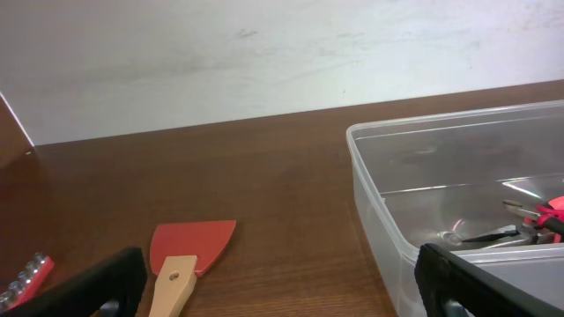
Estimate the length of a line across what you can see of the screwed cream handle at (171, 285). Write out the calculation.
Real size: about 3.6 cm
Opposite edges: (155, 282), (192, 290)
Size in the image = sqrt((192 - 155)^2 + (290 - 282)^2) = 38 px
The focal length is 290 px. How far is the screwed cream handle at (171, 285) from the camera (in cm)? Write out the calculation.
Depth = focal length * real size / size in the image = 290 * 3.6 / 38 = 27.5 cm
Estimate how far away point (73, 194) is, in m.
0.451
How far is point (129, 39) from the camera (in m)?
0.536
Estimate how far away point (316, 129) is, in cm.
53.8
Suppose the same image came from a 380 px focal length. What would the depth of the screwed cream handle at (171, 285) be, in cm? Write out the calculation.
Depth = focal length * real size / size in the image = 380 * 3.6 / 38 = 36.0 cm
